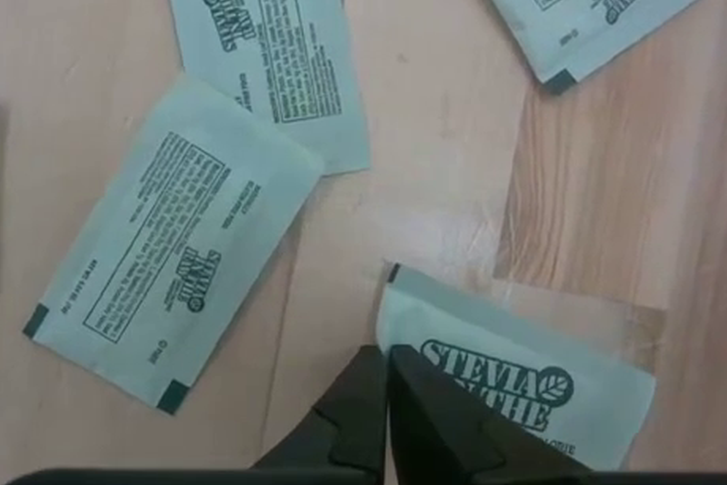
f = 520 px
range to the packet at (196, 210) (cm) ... 10.8
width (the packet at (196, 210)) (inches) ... 1.4
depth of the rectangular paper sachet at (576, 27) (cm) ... 11.4
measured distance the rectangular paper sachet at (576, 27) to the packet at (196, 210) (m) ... 0.093
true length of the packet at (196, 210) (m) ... 0.063
